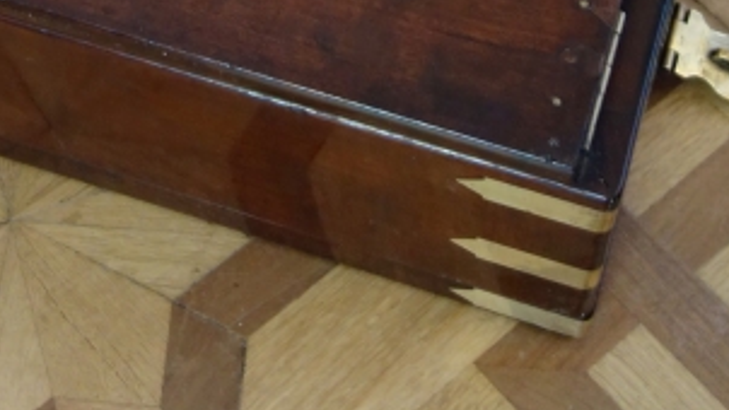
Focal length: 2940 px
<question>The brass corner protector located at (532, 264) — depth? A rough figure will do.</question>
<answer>117 centimeters</answer>
